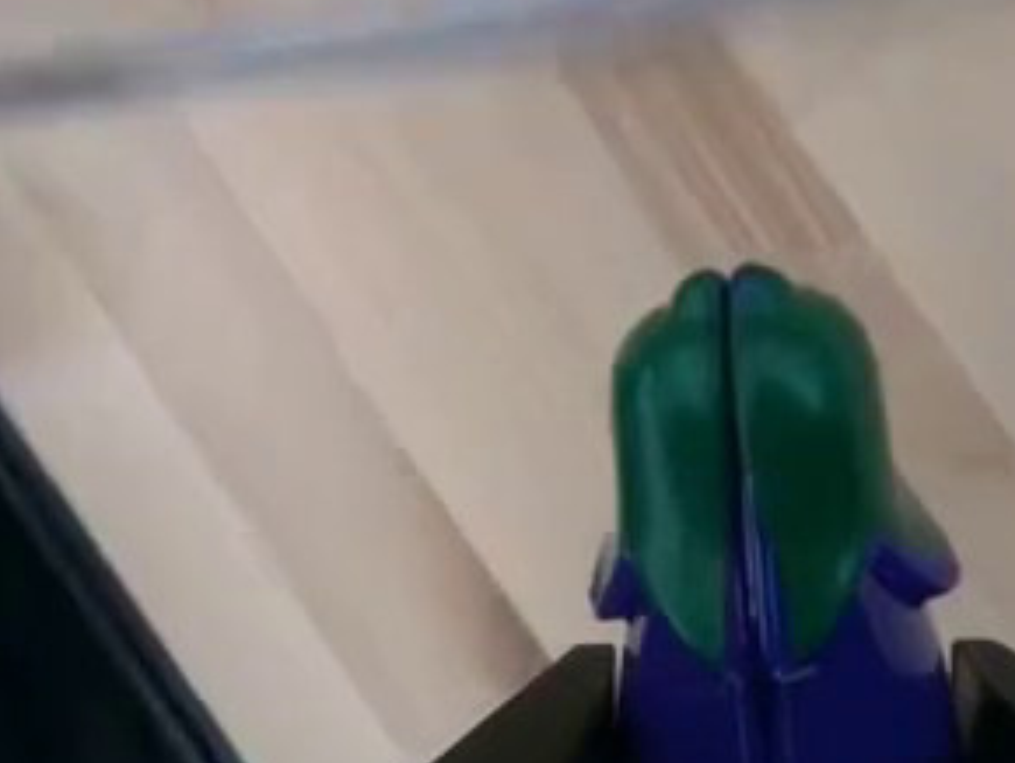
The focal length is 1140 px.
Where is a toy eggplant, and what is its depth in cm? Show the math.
Pixel: (775, 561)
Edge pixels: (622, 701), (951, 687)
Apparent size = sqrt((951 - 622)^2 + (701 - 687)^2) = 329 px
Actual size ≈ 2.6 cm
Depth = focal length * actual size / apparent size = 1140 * 2.6 / 329 = 9.0 cm
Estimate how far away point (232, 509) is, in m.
0.235
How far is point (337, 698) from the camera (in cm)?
23.7
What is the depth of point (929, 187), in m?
0.159
